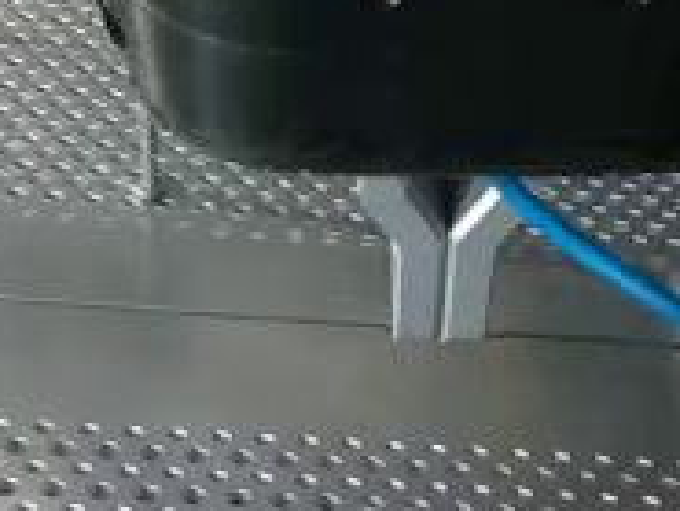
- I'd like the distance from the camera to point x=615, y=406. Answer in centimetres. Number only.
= 54.7
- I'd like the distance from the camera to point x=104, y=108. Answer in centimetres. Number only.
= 64.2
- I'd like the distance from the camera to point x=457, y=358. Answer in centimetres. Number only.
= 55.5
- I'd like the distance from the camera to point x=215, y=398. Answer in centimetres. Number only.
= 52.2
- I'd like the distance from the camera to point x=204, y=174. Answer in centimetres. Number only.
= 61.8
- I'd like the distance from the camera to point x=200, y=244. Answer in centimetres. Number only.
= 58.5
